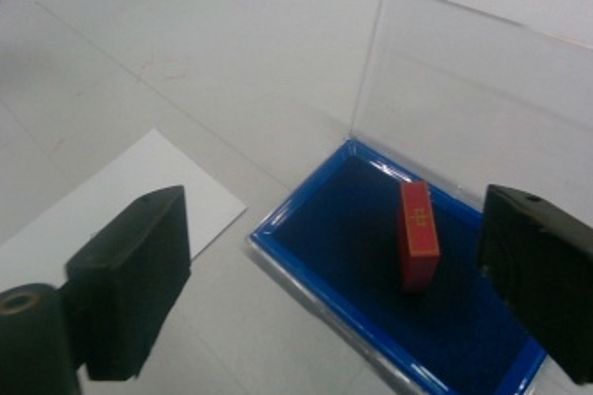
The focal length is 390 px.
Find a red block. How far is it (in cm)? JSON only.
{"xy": [416, 243], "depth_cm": 14.0}
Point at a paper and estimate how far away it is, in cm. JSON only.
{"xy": [151, 167], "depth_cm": 25.9}
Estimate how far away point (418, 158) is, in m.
0.228
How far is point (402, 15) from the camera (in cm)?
19.1
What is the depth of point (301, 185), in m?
0.212
